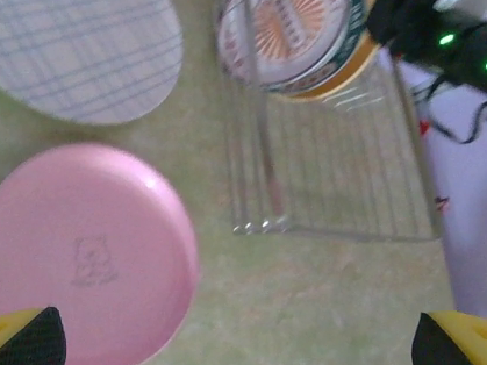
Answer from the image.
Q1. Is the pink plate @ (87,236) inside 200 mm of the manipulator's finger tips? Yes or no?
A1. No.

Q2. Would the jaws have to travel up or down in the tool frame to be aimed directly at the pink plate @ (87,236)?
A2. Down.

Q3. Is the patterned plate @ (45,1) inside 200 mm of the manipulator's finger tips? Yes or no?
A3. No.

